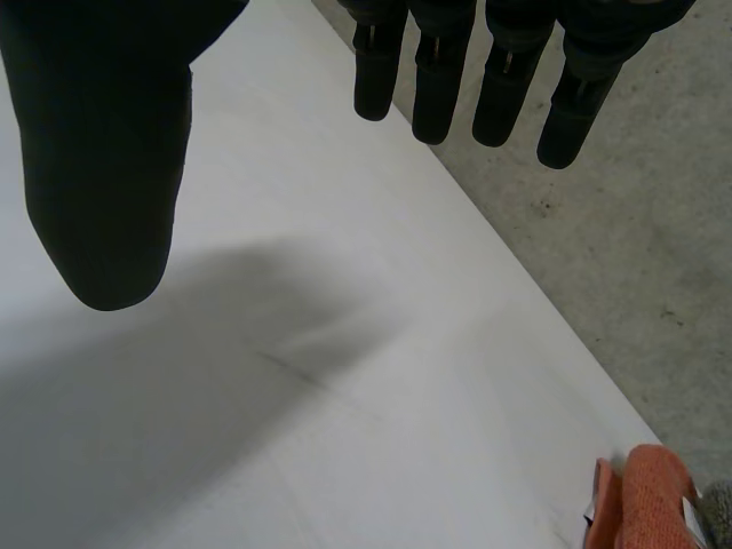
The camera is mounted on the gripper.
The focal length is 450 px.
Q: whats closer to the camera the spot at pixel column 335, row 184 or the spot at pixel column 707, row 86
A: the spot at pixel column 335, row 184
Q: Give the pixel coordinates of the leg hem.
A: no leg hem in view
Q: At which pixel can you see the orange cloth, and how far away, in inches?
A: column 652, row 503, 11.6 inches
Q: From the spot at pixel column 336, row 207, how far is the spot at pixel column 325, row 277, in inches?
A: roughly 3.0 inches
